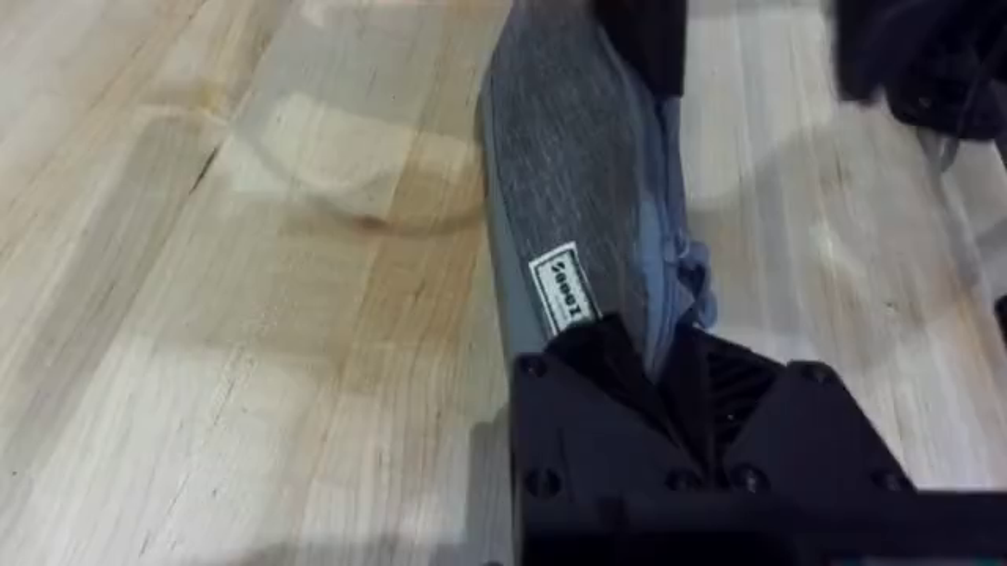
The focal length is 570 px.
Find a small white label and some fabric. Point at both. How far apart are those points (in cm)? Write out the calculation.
Small white label: pixel (557, 274), depth ≈ 22.0 cm
Fabric: pixel (586, 187), depth ≈ 21.9 cm
Offset across the image ≈ 3.5 cm
Depth offset = 22.0 − 21.9 = 0.1 cm
Total distance = √(offset across the image² + depth offset²) = √(3.5² + 0.1²) = 3.5 cm
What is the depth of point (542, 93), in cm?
23.9
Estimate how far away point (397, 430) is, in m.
0.227
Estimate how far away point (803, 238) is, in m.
0.306
